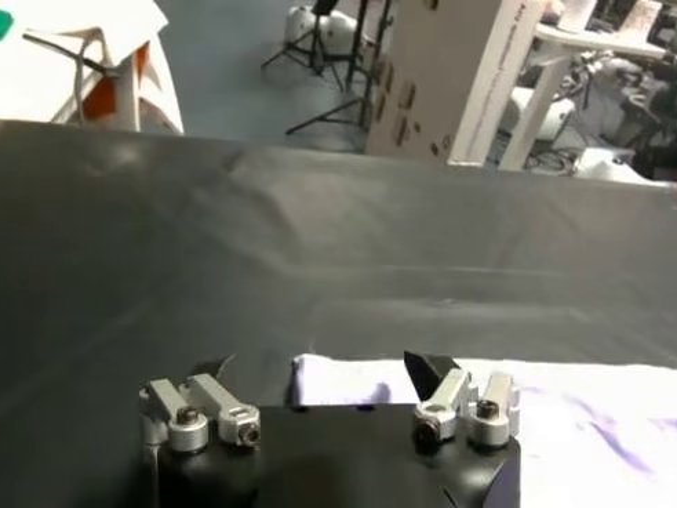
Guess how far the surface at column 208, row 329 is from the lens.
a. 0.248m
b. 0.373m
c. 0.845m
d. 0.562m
a
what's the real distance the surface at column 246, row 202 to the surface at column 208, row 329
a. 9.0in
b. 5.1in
b
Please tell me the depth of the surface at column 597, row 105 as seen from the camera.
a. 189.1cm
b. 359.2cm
b
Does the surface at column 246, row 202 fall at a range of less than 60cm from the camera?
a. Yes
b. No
a
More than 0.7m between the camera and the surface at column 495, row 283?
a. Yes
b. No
b
